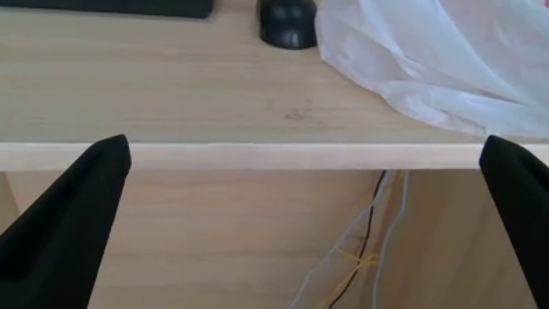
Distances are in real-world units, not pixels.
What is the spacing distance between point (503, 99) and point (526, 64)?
28 millimetres

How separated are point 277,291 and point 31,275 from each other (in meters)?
1.00

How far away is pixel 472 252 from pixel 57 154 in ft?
1.87

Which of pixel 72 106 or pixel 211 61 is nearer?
pixel 72 106

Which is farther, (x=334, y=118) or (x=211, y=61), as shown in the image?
(x=211, y=61)

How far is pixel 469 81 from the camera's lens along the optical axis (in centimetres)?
26.8

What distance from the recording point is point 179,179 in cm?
80.7

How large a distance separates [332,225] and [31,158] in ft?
2.38

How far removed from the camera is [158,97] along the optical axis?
28.8 centimetres

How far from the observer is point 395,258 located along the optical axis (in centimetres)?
86.4

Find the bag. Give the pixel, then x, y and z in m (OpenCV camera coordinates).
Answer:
[498,35], at (0.120, -0.064, 0.244)

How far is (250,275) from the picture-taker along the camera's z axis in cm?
98.5

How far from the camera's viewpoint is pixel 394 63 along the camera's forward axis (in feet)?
0.97

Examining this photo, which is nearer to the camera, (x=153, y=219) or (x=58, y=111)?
(x=58, y=111)

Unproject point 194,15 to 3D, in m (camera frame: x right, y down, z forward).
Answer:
(-0.070, -0.119, 0.392)

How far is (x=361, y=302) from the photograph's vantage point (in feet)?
3.44

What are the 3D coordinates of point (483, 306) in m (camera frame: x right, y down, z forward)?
(0.285, 0.210, 0.612)

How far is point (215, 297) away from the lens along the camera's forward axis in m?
1.02
